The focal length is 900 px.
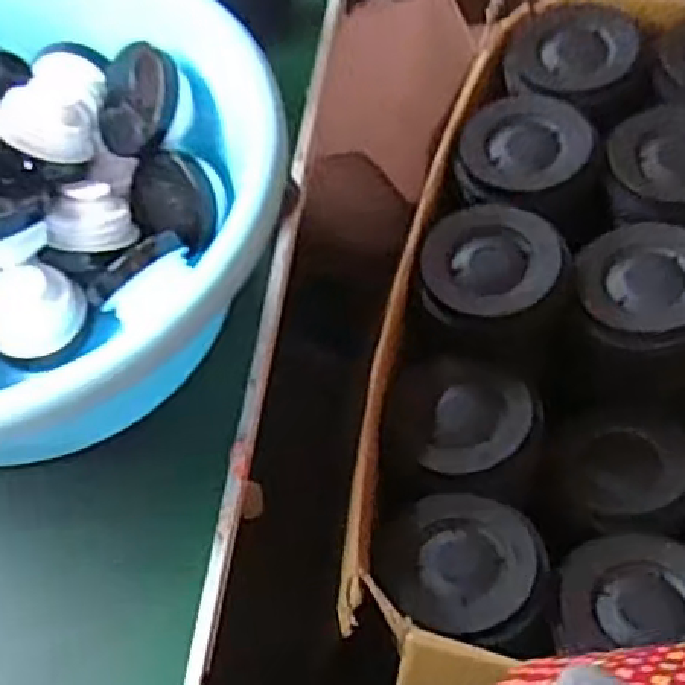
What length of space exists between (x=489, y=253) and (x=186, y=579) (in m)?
0.36

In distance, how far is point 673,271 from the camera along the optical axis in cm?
73.6

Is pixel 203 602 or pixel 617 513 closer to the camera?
pixel 203 602

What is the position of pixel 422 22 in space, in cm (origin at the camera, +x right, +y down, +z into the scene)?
(9.9, -40.5, 120.5)

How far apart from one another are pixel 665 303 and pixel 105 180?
433 mm

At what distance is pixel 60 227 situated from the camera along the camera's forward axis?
2.012 feet

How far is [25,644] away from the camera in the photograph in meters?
0.52

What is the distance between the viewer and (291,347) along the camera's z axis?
0.99m

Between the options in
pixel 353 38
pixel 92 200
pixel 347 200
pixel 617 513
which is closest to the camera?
pixel 92 200

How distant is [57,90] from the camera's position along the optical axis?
25.90 inches

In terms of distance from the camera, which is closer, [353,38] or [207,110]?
[207,110]

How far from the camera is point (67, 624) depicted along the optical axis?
0.53 meters

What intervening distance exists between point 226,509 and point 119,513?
0.07 m

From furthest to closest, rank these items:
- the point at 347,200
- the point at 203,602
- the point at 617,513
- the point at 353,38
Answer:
1. the point at 353,38
2. the point at 347,200
3. the point at 617,513
4. the point at 203,602

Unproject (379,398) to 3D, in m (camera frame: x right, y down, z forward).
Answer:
(0.028, 0.043, 0.687)

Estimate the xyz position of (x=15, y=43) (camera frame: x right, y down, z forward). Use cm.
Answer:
(-24.1, -21.9, 66.8)

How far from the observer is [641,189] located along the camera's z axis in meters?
0.78

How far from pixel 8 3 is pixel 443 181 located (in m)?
0.37

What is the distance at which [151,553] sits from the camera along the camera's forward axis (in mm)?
554

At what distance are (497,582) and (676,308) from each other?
25.8cm

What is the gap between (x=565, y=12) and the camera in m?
0.86

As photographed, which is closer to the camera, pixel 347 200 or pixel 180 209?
pixel 180 209

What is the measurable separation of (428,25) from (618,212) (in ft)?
1.71
